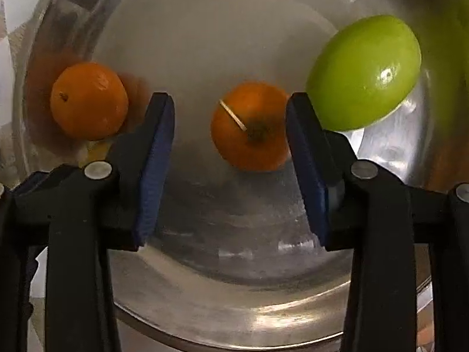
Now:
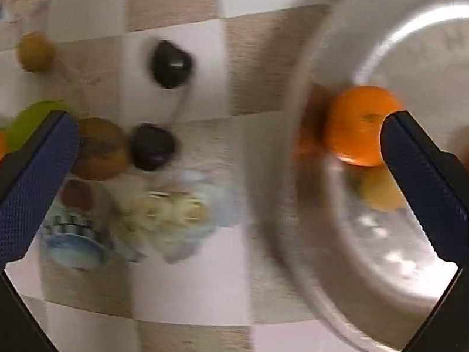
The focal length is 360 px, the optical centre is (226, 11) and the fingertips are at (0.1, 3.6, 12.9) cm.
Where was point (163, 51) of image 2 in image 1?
out of view
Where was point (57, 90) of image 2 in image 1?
out of view
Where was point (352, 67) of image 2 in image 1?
[79, 46]
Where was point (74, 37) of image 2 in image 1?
out of view
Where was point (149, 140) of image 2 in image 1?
out of view
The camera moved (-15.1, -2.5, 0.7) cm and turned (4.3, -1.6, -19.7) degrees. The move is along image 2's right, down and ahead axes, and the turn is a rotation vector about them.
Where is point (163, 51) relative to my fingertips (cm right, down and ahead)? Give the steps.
Same point in image 1: out of view, so can't triangulate
Depth by eye: about 20.2 cm
Right of the camera = (x - centre x) * depth / focal length = (163 - 226) * 20.2 / 360 = -3.5 cm
Down from the camera = (y - centre y) * depth / focal length = (51 - 11) * 20.2 / 360 = 2.2 cm
Offset = (right, down, depth) - fingertips = (-3.5, 2.2, 20.2) - (0.1, 3.6, 12.9) = (-3.6, -1.4, 7.3) cm
Is that point where the fingertips would close? no
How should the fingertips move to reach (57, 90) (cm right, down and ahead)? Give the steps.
Same point in image 1: out of view, so can't triangulate
Depth by eye: about 22.5 cm
Right of the camera: about -11.7 cm
Down from the camera: about 5.4 cm
Offset = (right, down, depth) - fingertips = (-11.7, 5.4, 22.5) - (0.1, 3.6, 12.9) = (-11.8, 1.8, 9.6) cm
Is that point where the fingertips would close? no
